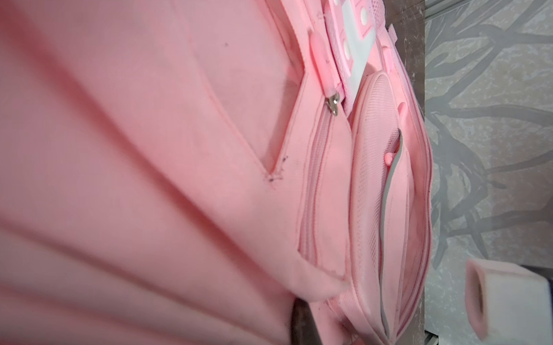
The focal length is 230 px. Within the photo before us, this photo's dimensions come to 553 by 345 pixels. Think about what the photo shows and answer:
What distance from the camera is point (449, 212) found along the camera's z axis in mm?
510

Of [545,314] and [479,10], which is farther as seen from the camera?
[479,10]

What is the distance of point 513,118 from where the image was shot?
44.3 centimetres

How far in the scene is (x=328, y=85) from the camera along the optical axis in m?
0.113

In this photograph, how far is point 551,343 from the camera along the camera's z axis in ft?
0.258

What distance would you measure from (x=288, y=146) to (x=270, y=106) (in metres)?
0.015

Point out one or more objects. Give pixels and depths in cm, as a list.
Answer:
- metal zip slider (333, 103): 11.6 cm

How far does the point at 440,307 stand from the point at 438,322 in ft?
0.117

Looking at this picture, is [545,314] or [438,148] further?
[438,148]

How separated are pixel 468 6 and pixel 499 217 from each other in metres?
0.436

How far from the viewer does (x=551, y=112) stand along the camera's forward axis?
40.6cm

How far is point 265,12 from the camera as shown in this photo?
0.086 m

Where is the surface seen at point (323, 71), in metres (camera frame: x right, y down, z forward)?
(0.022, -0.045, 0.109)

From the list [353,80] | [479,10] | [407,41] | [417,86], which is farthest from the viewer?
[479,10]

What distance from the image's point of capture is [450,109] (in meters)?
0.522

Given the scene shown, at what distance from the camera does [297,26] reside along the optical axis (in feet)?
0.300

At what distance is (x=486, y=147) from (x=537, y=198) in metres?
0.122

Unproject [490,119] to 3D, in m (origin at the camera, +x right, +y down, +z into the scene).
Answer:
(0.449, -0.104, 0.468)
